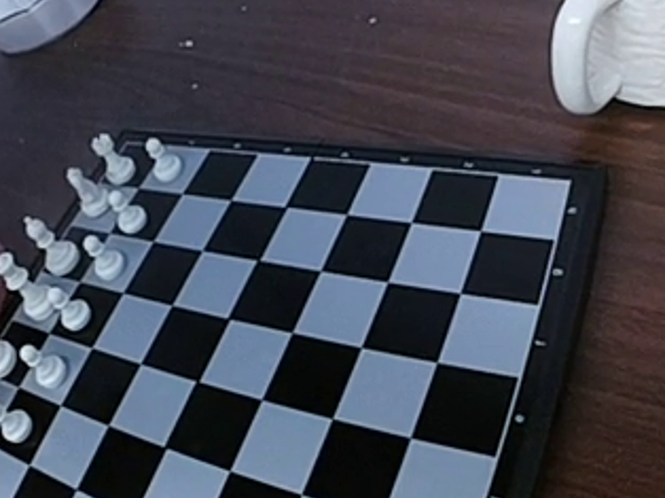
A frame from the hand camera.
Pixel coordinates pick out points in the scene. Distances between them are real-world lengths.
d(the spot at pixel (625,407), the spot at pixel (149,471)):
0.187 metres
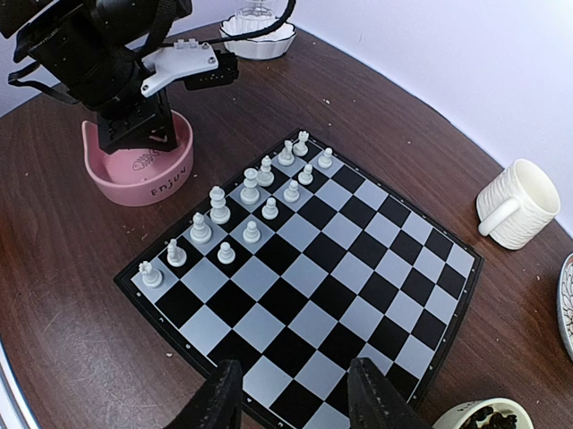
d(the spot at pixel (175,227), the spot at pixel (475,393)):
0.350 metres
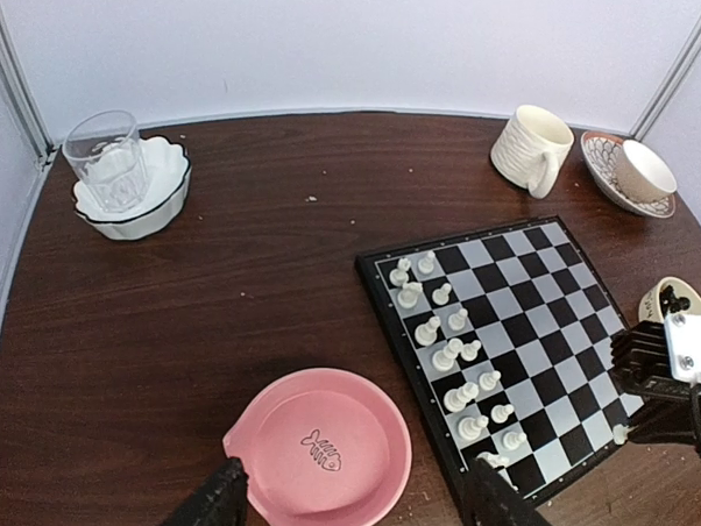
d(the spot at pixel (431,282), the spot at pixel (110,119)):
0.382 metres
